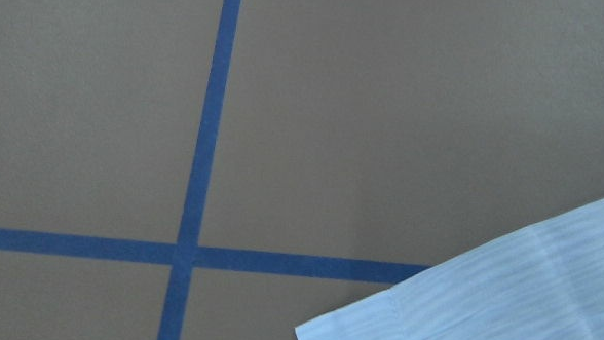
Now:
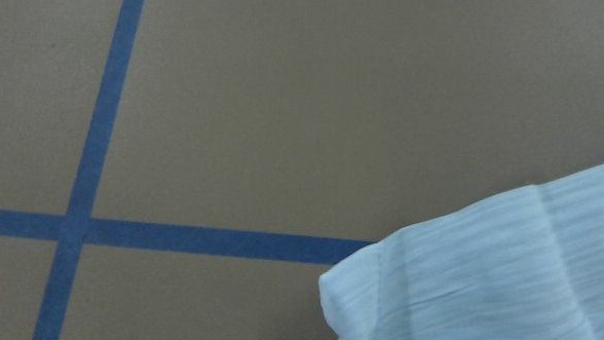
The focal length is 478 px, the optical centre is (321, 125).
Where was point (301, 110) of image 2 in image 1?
[362, 159]
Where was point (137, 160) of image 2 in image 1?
[232, 198]
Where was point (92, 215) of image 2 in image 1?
[199, 242]
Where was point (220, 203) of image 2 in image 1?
[302, 234]
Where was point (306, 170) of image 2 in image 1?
[369, 207]
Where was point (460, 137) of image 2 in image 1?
[486, 183]
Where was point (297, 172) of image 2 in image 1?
[362, 209]
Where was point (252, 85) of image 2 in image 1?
[322, 138]
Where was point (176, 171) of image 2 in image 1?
[265, 207]
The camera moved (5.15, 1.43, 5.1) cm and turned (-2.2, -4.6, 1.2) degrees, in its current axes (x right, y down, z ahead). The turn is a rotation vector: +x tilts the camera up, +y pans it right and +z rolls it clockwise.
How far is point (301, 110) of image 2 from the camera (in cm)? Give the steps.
Match in image 1: (362, 159)
Lens distortion: small
Corrected for the turn = (362, 159) rotated by (2.2, 4.6, -1.2) degrees = (401, 140)
Disparity in x = 401 - 301 = 100 px
Pixels from centre = 401 - 321 = 80 px
Depth = (focal length * move right - pixels from centre * move ahead) / disparity = (478 * 5.15 - 80 * 5.1) / 100 = (2461.7 - 408) / 100 = 2053.7 / 100 = 20.5 cm
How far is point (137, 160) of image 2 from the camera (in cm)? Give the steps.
Match in image 1: (232, 198)
Lens distortion: small
Corrected for the turn = (232, 198) rotated by (2.2, 4.6, -1.2) degrees = (273, 180)
Disparity in x = 273 - 137 = 136 px
Pixels from centre = 273 - 321 = -48 px
Depth = (focal length * move right - pixels from centre * move ahead) / disparity = (478 * 5.15 - (-48) * 5.1) / 136 = (2461.7 - (-244.8)) / 136 = 2706.5 / 136 = 19.9 cm
